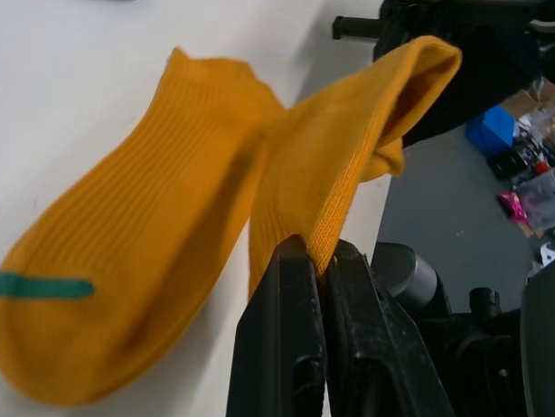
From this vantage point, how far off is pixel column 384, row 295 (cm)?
7.0 cm
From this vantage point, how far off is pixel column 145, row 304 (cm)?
14.9 cm
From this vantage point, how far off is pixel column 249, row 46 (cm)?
28.1 cm
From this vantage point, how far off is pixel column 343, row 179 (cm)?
8.6 cm
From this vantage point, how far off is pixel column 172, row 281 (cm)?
15.9 cm
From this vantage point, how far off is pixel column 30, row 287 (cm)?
13.2 cm
